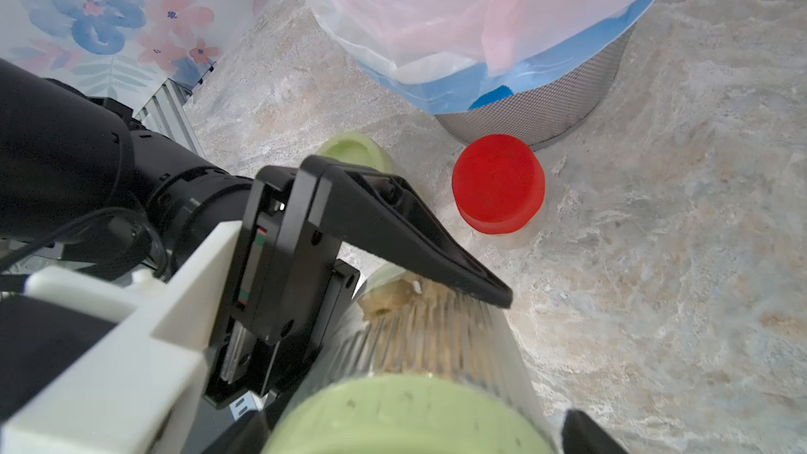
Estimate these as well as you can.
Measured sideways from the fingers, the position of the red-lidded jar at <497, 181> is two inches to the right.
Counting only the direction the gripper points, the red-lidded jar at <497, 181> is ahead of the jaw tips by seven inches.
